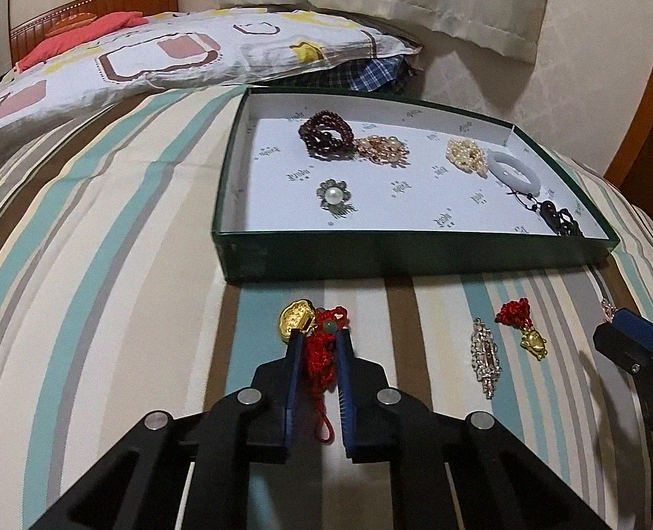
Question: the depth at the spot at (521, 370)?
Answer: About 13.2 cm

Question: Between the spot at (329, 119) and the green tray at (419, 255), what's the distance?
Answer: About 18.4 cm

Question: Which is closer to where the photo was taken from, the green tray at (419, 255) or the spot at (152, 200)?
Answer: The green tray at (419, 255)

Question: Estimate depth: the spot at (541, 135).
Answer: About 67.8 cm

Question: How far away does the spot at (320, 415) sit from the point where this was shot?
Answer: About 11.2 cm

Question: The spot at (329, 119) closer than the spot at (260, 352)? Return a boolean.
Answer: False

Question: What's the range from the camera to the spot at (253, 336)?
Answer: About 13.0 cm

